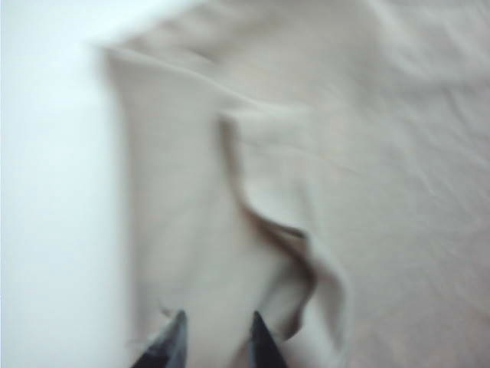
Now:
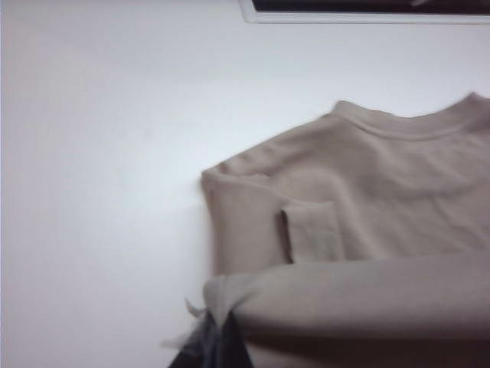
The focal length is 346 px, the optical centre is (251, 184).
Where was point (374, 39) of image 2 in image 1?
out of view
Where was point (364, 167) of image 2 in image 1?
[359, 45]
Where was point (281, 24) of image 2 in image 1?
out of view
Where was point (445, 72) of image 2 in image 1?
out of view
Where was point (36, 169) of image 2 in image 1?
out of view
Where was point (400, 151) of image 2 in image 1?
[413, 20]
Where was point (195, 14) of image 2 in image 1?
out of view
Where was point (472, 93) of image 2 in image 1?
out of view
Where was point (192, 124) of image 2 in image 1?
out of view
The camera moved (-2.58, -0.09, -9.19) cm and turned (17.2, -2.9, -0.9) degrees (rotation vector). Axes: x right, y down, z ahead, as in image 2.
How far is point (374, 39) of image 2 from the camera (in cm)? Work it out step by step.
In image 1: out of view, so can't triangulate
Depth by eye ≈ 38.2 cm
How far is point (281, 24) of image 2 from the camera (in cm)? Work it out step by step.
In image 1: out of view, so can't triangulate
Depth by eye ≈ 36.0 cm
